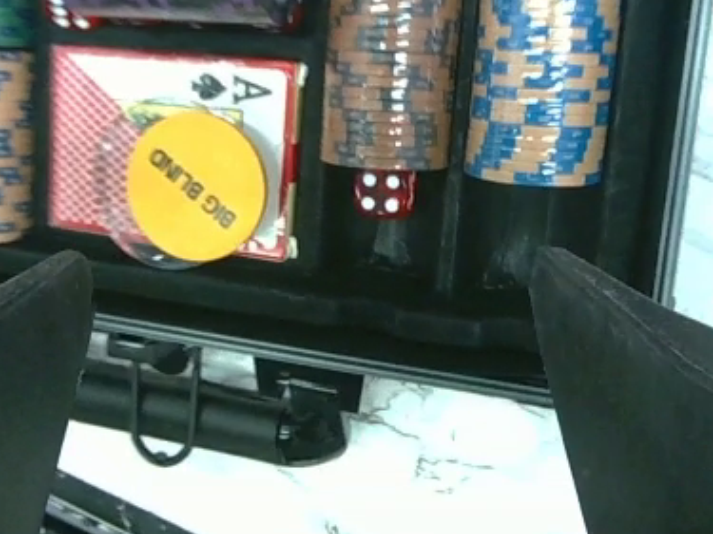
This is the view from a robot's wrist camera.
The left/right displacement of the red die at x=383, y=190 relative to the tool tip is 2.0 cm to the right.
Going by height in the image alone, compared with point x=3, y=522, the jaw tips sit higher.
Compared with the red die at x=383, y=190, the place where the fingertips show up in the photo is lower.
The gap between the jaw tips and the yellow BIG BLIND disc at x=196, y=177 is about 9.7 cm.
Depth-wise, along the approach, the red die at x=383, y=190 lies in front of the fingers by 6.8 cm.
